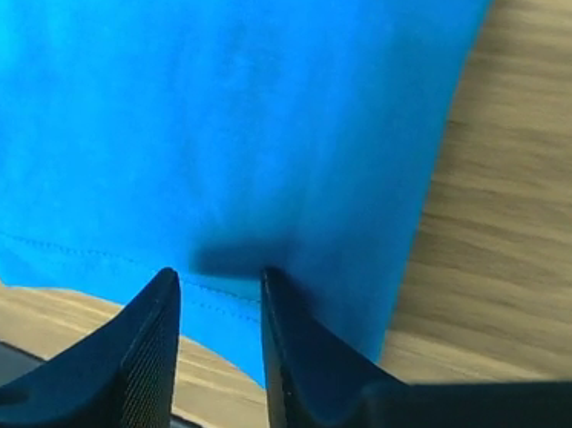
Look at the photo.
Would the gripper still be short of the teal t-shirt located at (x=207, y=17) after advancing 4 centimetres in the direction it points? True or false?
false
